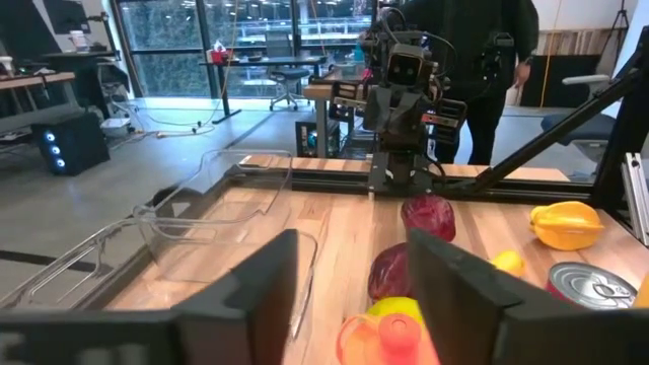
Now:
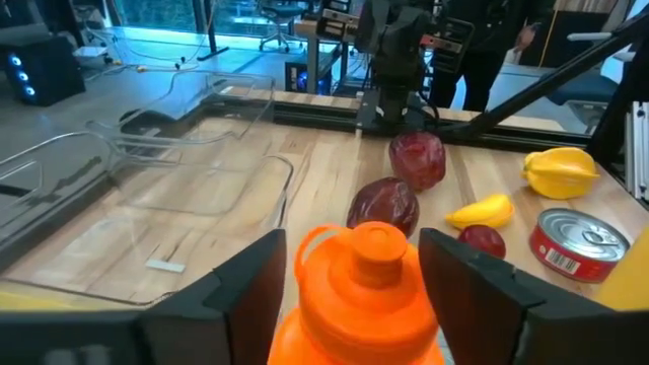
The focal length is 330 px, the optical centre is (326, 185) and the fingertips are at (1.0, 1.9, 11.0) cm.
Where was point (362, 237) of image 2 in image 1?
[387, 327]
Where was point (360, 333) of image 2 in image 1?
out of view
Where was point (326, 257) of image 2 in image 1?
[359, 340]
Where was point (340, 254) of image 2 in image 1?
[370, 340]
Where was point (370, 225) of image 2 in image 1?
[393, 316]
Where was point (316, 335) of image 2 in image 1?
out of view
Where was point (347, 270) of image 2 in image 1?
[377, 352]
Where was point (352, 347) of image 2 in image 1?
out of view
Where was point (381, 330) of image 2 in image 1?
out of view
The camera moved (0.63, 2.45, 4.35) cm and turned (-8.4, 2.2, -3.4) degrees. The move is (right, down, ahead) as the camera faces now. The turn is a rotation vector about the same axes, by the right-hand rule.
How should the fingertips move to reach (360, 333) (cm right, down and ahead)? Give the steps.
Same point in image 1: out of view, so can't triangulate
Estimated depth: about 9.1 cm
Right of the camera = (x - centre x) * depth / focal length = (360 - 326) * 9.1 / 330 = 0.9 cm
Down from the camera = (y - centre y) * depth / focal length = (333 - 185) * 9.1 / 330 = 4.1 cm
From the fingertips = (right, down, depth) - fingertips = (0.9, 4.1, 9.1) - (1.0, 1.9, 11.0) = (-0.1, 2.2, -1.9) cm
Would closing now pinch that exact spot? maybe
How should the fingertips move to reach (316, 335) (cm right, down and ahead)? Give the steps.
Same point in image 1: out of view, so can't triangulate
Estimated depth: about 9.9 cm
Right of the camera = (x - centre x) * depth / focal length = (316 - 326) * 9.9 / 330 = -0.3 cm
Down from the camera = (y - centre y) * depth / focal length = (335 - 185) * 9.9 / 330 = 4.5 cm
From the fingertips = (right, down, depth) - fingertips = (-0.3, 4.5, 9.9) - (1.0, 1.9, 11.0) = (-1.3, 2.6, -1.1) cm
Would closing now pinch that exact spot? no
